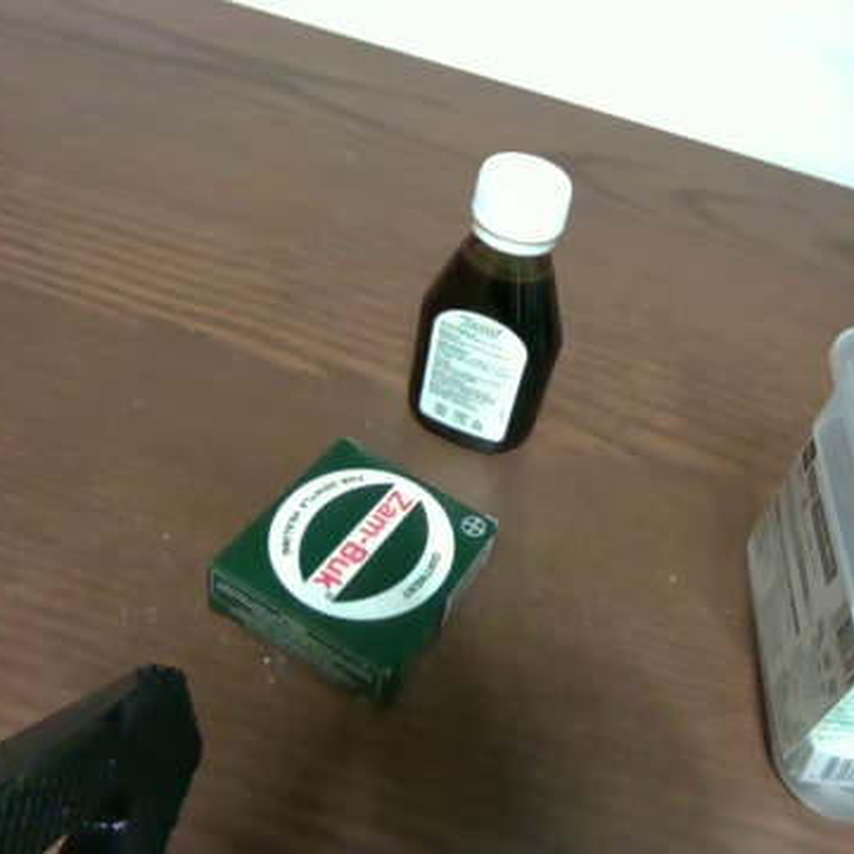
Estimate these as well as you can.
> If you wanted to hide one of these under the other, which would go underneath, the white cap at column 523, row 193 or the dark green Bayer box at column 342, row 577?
the white cap
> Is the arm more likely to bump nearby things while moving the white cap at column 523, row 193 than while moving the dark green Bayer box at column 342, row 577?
no
